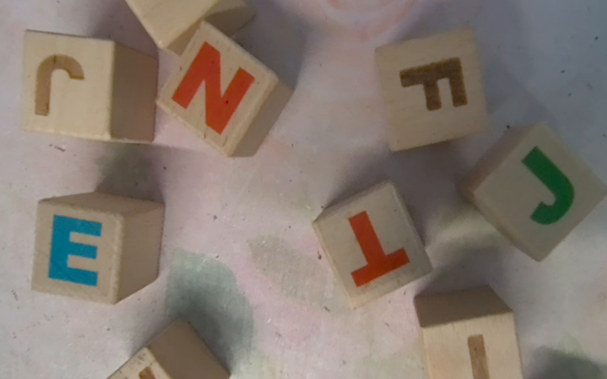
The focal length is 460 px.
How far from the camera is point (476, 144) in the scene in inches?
6.41

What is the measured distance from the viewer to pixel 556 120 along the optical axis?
15.8 cm

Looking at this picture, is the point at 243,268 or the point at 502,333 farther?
the point at 243,268

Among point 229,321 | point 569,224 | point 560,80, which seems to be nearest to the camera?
point 569,224

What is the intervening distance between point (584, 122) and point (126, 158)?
0.563 ft

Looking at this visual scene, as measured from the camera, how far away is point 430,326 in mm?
142

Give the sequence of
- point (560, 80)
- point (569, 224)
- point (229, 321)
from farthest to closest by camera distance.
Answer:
1. point (229, 321)
2. point (560, 80)
3. point (569, 224)

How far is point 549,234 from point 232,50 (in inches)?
4.37

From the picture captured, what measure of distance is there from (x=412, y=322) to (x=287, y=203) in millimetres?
64

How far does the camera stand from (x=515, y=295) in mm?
165

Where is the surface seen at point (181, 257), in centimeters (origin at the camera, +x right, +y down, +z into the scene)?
(-4.6, 2.5, 18.4)

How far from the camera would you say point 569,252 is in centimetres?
16.1

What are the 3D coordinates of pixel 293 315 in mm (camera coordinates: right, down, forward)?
(-3, 46, 178)

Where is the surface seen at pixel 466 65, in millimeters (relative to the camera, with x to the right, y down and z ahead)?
(50, -35, 133)

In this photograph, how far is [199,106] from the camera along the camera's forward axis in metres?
0.148

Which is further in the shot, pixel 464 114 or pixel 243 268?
pixel 243 268

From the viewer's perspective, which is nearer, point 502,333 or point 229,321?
point 502,333

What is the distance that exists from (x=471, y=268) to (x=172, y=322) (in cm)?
11.4

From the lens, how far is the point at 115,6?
0.180 m

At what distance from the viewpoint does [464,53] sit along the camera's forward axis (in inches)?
5.25

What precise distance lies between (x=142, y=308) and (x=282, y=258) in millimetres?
60

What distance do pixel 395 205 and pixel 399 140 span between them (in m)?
0.019

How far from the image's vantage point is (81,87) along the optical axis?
0.153 meters
